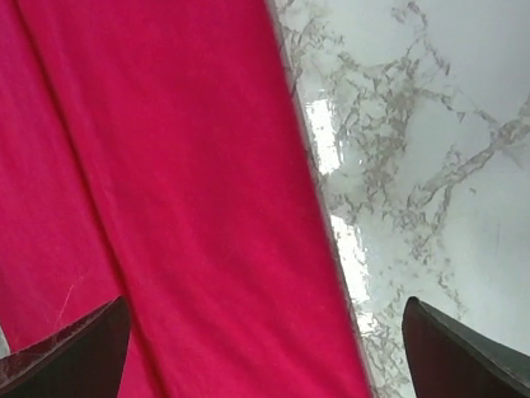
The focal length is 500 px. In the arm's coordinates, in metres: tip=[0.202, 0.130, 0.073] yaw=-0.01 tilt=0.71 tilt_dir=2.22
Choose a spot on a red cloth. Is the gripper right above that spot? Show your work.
Red cloth: at (90, 83)
Going straight down, the gripper lands at: (334, 252)
Gap right in the picture ~ -0.117 m
Gap up in the picture ~ 0.065 m
Picture right, in the arm's axes = (cos(yaw), sin(yaw)) = (cos(-0.01), sin(-0.01)) = (1.000, -0.010)
Picture up, in the arm's axes = (-sin(yaw), cos(yaw)) = (0.010, 1.000)
Move = gap right * picture right + gap up * picture up = -0.117 * (1.000, -0.010) + 0.065 * (0.010, 1.000) = (-0.116, 0.066) m
New position = tip + move = (0.202, 0.130) + (-0.116, 0.066) = (0.086, 0.196) m
Distance to move = sqrt((-0.116)**2 + 0.066**2) = 0.133 m
Lined up (within 0.02 m)? 0.133 >= 0.02, so no
